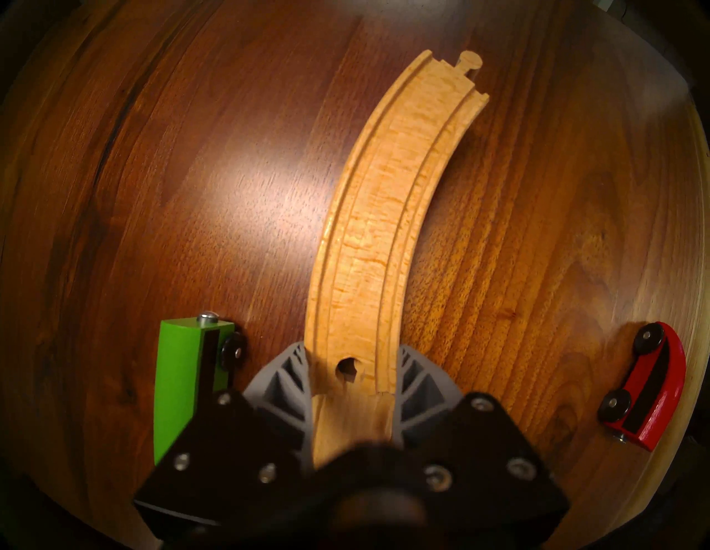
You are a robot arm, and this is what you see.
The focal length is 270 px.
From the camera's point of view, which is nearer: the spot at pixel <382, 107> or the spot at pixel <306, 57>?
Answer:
The spot at pixel <382, 107>.
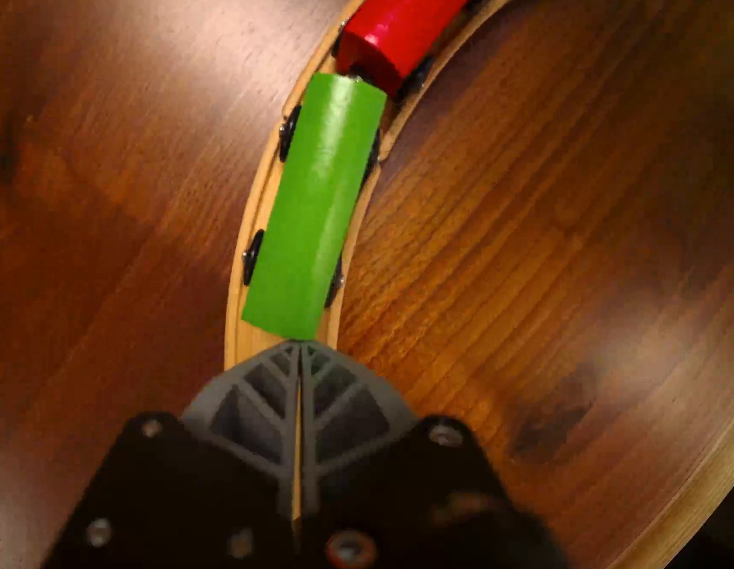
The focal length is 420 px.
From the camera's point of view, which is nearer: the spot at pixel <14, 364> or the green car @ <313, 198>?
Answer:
The green car @ <313, 198>.
